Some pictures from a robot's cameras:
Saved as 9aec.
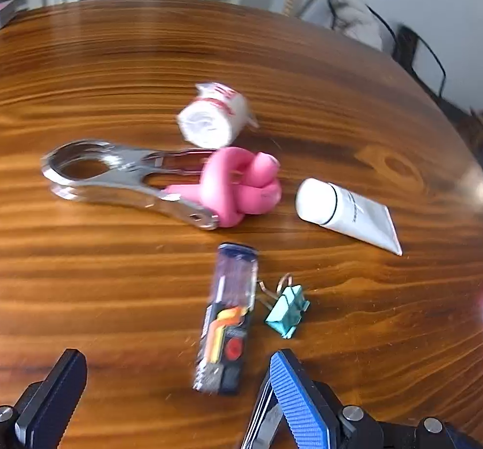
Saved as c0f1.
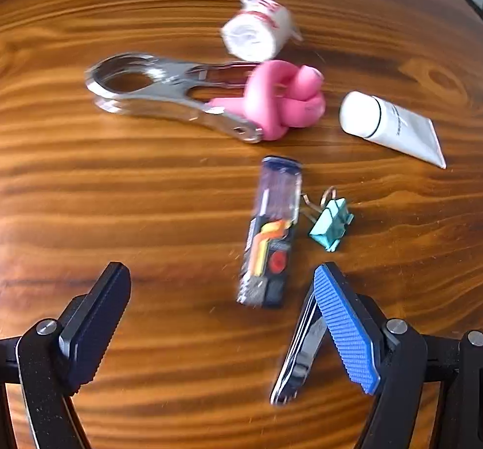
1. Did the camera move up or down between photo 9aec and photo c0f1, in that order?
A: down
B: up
A
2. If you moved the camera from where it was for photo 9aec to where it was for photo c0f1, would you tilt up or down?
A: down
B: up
A
